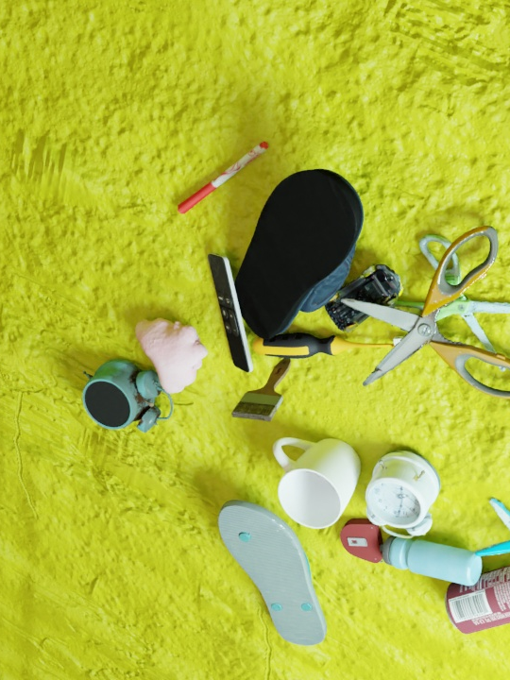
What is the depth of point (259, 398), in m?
0.982
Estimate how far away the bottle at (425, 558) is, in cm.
105.4
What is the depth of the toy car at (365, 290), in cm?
96.1
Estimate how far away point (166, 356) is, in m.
1.048
